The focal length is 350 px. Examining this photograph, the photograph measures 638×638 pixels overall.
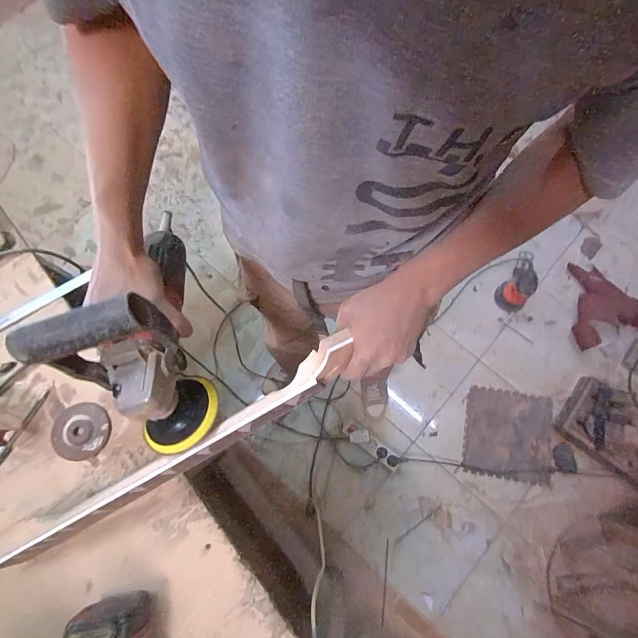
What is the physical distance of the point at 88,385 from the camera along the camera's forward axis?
0.59 m

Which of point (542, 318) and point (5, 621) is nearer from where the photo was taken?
point (5, 621)

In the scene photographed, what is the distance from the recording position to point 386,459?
1152mm

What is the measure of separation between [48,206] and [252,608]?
65.77 inches

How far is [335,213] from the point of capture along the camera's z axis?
0.970 feet

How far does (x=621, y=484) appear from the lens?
1.03 metres

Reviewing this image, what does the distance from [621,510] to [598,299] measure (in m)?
0.75

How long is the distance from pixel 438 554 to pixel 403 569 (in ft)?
0.42

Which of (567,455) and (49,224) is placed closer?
(567,455)

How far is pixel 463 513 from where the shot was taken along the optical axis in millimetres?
1113

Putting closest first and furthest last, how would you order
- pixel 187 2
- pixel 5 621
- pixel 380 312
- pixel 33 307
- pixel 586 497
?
pixel 187 2 < pixel 380 312 < pixel 5 621 < pixel 33 307 < pixel 586 497

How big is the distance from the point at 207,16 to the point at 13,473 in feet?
2.23

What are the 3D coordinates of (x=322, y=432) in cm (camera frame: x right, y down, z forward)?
(1.7, 40.3, 121.3)

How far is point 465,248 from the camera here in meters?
0.37

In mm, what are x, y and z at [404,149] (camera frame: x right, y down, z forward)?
(54, -104, 228)

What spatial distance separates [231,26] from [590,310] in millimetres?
1568

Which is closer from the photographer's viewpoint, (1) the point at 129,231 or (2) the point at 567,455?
(1) the point at 129,231

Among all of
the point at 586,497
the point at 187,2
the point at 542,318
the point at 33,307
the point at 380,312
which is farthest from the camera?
the point at 542,318

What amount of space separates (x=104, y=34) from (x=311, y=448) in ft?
3.67

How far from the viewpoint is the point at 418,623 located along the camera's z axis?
1.00 metres

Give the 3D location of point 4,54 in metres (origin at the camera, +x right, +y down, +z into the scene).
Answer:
(-1.328, -1.108, 1.684)

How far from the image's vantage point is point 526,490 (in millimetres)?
1110

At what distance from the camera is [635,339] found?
125.1cm
